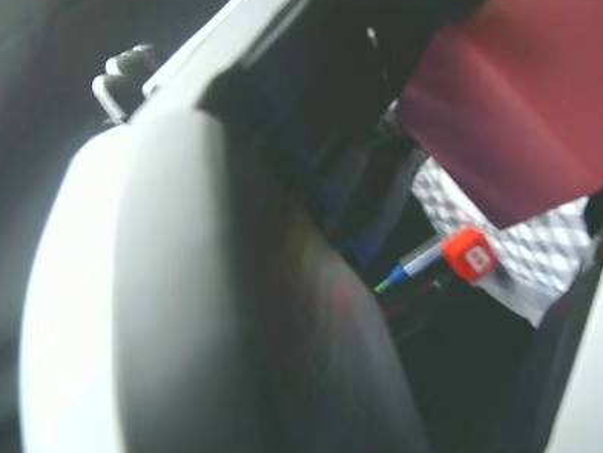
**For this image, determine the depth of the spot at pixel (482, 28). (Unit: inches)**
About 3.9in.

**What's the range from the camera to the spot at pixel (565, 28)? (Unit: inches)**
About 3.7in.

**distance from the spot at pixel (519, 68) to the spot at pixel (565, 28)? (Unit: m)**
About 0.012m.

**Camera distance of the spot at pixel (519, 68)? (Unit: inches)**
About 3.8in.

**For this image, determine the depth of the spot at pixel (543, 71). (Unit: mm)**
About 96mm.

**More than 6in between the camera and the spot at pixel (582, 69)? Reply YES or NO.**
NO.

